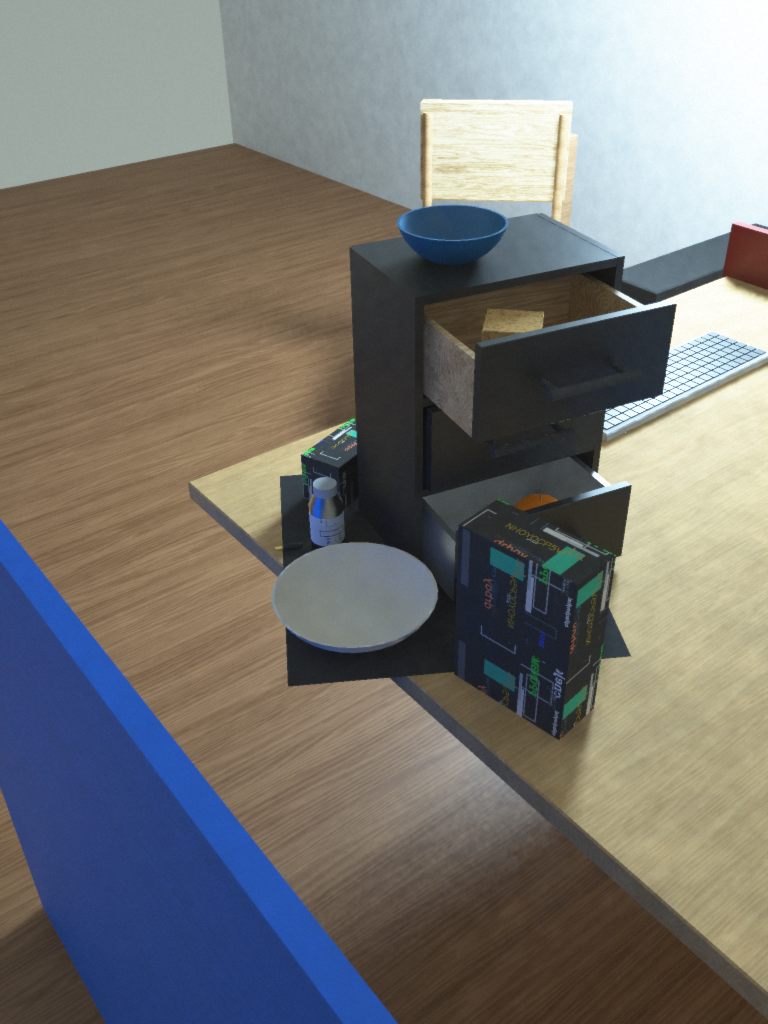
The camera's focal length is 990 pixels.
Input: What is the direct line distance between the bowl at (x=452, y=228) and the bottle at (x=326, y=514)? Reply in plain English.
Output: Around 0.38 m, point to point.
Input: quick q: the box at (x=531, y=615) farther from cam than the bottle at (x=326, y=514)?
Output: Nope.
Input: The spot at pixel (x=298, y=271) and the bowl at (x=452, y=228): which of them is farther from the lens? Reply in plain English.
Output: The spot at pixel (x=298, y=271).
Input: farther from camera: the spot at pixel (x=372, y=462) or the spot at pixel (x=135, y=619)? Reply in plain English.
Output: Farther: the spot at pixel (x=135, y=619)
